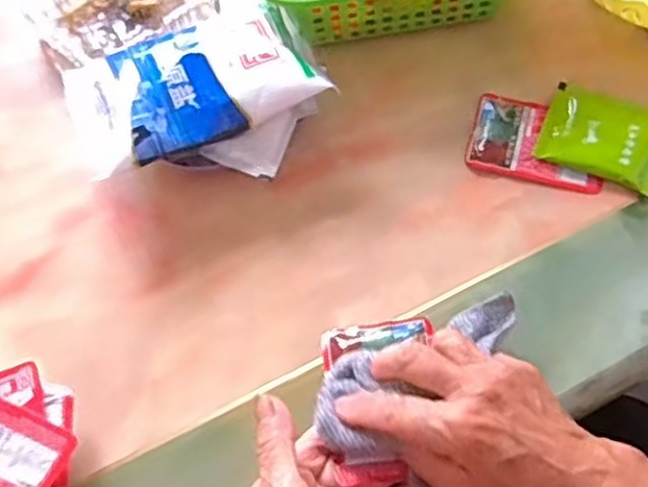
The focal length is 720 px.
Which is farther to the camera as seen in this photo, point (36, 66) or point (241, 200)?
point (36, 66)

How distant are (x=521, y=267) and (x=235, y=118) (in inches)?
8.49

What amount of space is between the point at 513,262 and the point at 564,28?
0.224 m

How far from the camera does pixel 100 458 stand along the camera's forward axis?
445 millimetres

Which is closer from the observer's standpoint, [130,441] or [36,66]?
[130,441]

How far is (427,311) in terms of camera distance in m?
0.466

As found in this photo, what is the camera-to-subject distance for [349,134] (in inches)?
21.21

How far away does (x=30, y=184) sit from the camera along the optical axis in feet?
1.827

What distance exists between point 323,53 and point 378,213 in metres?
0.157

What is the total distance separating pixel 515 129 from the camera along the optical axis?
51.4 cm

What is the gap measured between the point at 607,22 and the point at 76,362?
465 mm

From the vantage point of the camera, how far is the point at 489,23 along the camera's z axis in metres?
0.582

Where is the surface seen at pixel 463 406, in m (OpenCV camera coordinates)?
(0.071, 0.080, 0.357)

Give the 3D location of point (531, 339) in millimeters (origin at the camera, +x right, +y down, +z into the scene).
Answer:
(133, 60, 446)

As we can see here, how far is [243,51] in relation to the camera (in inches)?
19.83

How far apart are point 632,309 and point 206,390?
27.2cm

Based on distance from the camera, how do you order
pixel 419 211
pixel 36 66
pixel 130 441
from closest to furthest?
pixel 130 441
pixel 419 211
pixel 36 66

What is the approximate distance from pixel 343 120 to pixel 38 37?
0.878 feet

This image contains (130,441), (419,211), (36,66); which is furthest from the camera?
(36,66)

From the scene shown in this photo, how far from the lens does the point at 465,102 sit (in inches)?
21.46

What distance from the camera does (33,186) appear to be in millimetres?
555

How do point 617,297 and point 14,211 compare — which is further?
point 14,211

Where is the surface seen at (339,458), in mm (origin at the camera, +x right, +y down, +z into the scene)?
(11, 117, 409)
